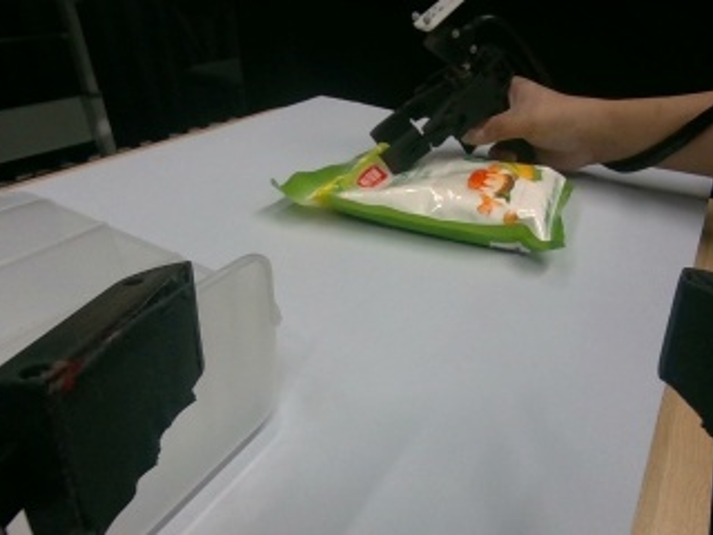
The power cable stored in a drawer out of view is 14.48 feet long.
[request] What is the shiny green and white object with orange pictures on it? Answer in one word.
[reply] Packet
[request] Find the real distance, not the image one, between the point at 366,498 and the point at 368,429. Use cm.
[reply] 3.2 cm.
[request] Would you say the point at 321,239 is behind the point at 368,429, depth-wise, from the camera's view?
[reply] Yes.
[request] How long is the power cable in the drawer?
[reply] 14.48 feet
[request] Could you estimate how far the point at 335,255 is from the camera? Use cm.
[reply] 33.6 cm.
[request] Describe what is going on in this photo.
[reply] A person's hand reaches in from the right holding a black gripper device against a green and white packet on a white table. A clear plastic container sits at the left, and two dark gripper fingers show at the sides of the view. The background is mostly dark.
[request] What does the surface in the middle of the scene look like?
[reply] It is a flat, smooth, white tabletop with a light wood strip showing at the right edge.
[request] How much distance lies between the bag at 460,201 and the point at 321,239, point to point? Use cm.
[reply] 10.3 cm.
